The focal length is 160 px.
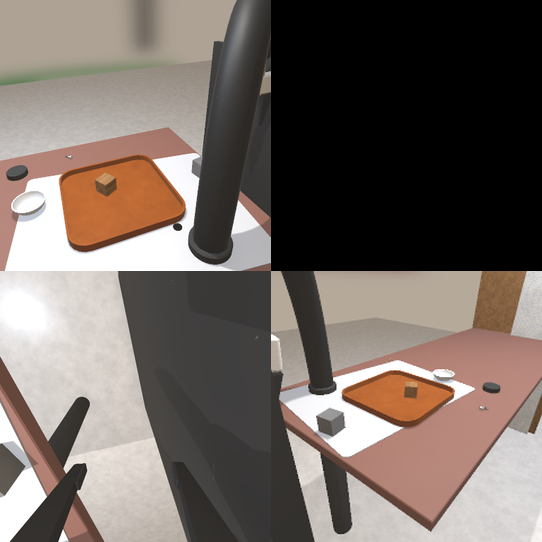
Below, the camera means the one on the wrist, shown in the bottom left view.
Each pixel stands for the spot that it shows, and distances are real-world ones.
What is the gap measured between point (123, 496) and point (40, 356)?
4.022 feet

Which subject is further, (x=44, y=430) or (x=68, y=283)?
(x=44, y=430)

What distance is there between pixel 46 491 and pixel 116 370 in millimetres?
750

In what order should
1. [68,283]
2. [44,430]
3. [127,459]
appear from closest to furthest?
[68,283] < [44,430] < [127,459]

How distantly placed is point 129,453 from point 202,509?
1150 mm

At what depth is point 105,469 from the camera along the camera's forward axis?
4.050ft

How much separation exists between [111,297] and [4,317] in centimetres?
51.8

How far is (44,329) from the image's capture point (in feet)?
2.671

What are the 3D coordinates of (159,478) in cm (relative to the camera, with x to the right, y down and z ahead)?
(20.0, 59.4, 132.5)

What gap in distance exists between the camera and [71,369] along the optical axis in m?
0.905

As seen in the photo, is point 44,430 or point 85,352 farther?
point 44,430

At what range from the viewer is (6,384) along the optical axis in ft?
0.644

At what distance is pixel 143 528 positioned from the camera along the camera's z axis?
160.6cm

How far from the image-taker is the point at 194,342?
10.0 cm

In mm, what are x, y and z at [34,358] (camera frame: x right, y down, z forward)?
(-536, -253, 867)

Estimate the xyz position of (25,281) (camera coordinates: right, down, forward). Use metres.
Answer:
(-0.488, -0.556, 0.731)

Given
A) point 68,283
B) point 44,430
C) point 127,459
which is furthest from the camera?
point 127,459

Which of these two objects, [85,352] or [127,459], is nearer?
[85,352]

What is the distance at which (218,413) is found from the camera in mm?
90

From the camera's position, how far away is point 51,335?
827mm

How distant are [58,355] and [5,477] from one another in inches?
31.43

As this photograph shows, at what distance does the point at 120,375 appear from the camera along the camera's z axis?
0.941m

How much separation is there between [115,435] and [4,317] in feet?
2.815
